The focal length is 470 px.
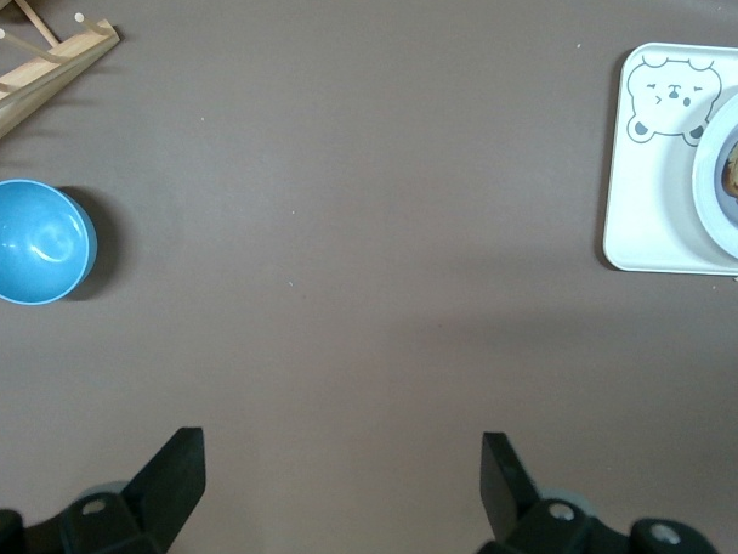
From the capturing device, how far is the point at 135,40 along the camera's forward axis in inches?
21.05

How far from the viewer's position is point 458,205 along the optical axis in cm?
56.6

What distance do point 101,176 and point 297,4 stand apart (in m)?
0.303

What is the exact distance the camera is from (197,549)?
60.9 centimetres

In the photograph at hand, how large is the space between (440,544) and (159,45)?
70.8 centimetres

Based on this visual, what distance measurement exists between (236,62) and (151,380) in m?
0.394

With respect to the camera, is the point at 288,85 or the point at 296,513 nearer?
the point at 288,85

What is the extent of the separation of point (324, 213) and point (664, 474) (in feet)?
1.847

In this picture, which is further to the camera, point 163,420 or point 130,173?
point 163,420

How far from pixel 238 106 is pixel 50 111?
215mm

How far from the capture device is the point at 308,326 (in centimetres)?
57.8

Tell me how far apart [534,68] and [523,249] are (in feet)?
0.701

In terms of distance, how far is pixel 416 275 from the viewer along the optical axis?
575 mm

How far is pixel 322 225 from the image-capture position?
0.565 m

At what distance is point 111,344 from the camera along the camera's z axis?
574 millimetres

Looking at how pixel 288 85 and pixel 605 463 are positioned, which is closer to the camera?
pixel 288 85

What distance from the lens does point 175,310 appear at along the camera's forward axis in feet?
1.875

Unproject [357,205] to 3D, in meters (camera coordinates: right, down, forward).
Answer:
(-0.014, -0.085, 0.563)

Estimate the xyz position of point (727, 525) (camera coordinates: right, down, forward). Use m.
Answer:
(0.486, 0.336, 0.626)

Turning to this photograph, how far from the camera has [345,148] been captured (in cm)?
55.5

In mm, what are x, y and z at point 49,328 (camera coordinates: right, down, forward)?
(-388, 63, 570)
